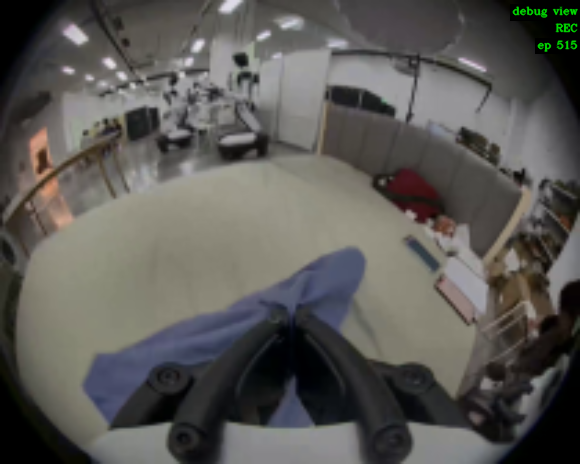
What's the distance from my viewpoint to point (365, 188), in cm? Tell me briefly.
Looks like 70.8 centimetres.
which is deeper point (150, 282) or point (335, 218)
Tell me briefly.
Point (335, 218), it's more distant.
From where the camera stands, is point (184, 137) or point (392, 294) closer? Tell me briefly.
Point (392, 294) sits closer.
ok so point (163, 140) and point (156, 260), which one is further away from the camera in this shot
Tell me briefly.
Point (163, 140) is the farther one.
